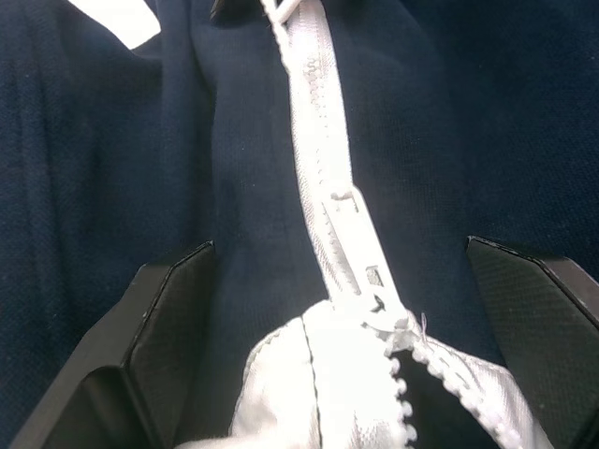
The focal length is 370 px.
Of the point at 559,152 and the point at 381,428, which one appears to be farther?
the point at 559,152

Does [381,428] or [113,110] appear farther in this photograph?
[113,110]

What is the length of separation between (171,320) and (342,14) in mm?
104

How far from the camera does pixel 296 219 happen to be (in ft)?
0.32

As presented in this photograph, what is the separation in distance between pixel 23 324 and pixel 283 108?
0.266 ft

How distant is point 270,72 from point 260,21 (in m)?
0.02

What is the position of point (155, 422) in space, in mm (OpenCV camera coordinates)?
(-25, 34, 64)

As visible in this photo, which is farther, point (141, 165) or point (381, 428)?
point (141, 165)

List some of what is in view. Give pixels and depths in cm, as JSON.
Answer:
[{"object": "white zipper", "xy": [322, 179], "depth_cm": 9.8}]

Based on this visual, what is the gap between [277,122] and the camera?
0.11 meters

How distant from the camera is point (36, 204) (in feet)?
0.25

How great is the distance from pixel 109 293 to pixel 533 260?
0.10 meters

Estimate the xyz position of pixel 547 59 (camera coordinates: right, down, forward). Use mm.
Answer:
(72, -49, 105)

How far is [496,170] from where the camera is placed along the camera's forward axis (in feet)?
0.36

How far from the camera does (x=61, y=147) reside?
0.288 feet

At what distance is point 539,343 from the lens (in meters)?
0.07

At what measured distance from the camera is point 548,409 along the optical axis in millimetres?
72

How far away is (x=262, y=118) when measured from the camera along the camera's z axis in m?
0.11
